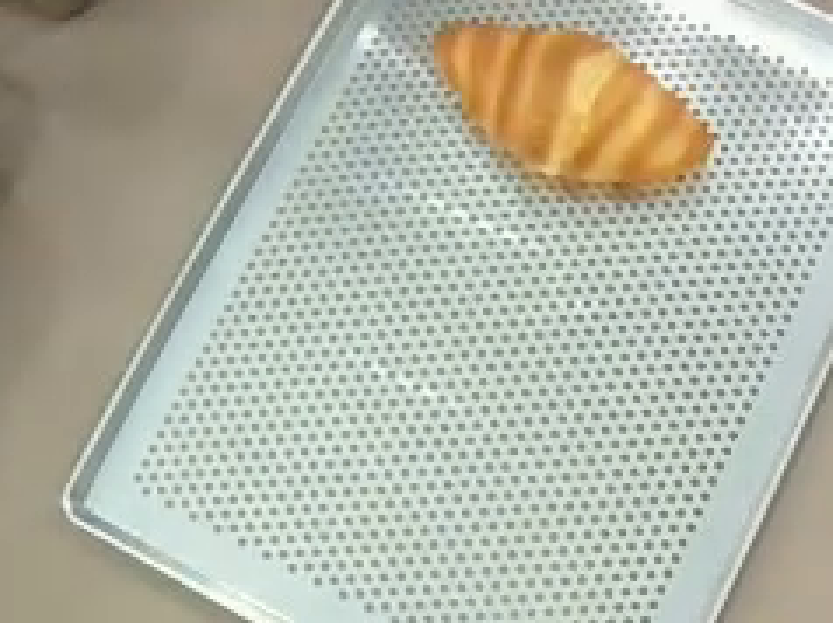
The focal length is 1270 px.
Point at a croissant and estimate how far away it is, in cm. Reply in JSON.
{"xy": [554, 96], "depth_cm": 58.2}
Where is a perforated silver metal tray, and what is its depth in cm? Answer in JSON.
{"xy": [456, 418], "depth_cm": 60.8}
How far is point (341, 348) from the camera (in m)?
0.622
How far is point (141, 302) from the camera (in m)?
0.644
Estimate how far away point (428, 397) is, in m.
0.612
